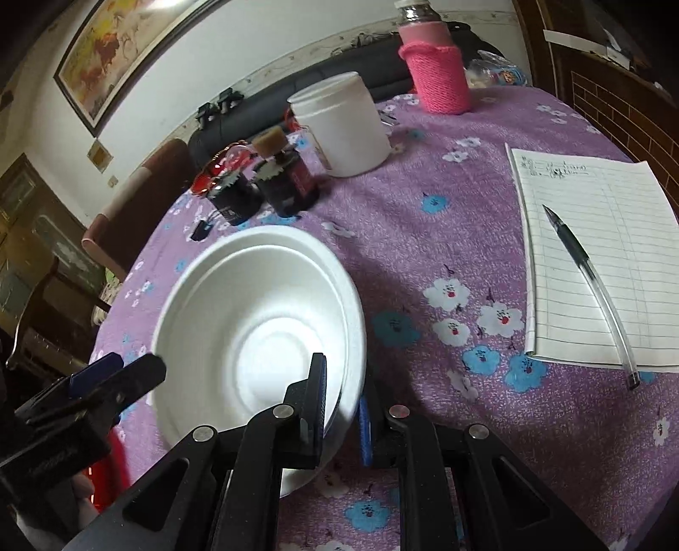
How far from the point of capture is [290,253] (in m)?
0.14

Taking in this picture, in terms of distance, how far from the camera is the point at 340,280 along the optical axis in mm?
109

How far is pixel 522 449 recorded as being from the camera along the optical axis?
0.271 feet

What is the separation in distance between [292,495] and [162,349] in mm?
126

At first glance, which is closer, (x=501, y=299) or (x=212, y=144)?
(x=501, y=299)

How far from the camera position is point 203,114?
3.785 feet

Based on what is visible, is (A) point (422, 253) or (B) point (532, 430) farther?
(A) point (422, 253)

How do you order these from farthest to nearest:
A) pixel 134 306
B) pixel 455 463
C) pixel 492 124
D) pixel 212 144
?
pixel 212 144, pixel 134 306, pixel 492 124, pixel 455 463

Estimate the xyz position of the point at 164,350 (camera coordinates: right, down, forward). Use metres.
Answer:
(-0.117, 0.040, 0.147)

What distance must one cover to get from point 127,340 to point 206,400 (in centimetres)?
27.6

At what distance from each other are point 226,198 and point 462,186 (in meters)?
0.26

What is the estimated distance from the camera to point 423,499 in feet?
0.14

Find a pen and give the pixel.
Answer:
(583,260)

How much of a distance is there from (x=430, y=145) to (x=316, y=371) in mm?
268

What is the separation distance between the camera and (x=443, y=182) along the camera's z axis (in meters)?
0.20

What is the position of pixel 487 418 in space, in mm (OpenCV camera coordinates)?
(74, 61, 100)

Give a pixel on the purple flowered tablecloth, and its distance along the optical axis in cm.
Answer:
(429, 237), 17.4 cm

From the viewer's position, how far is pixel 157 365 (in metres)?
0.12

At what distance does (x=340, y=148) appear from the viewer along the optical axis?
9.31 inches

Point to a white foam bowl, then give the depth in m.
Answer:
(255,322), 0.171 m
